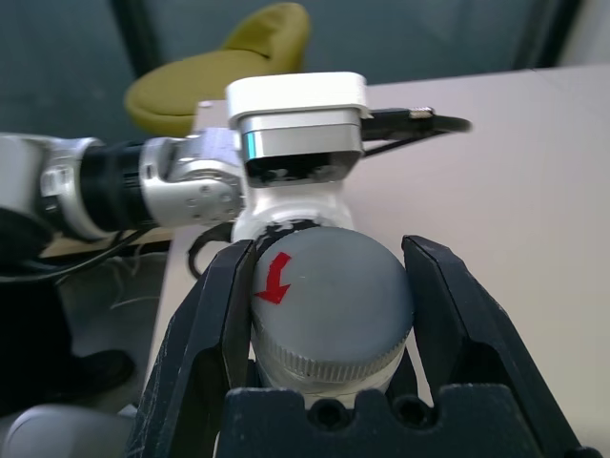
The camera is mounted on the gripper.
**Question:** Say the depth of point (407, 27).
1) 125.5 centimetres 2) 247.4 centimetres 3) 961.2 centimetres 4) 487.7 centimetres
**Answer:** 1)

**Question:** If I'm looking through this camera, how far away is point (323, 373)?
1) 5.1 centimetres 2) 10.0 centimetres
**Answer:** 2)

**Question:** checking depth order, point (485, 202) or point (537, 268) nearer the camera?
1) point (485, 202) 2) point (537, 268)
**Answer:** 2)

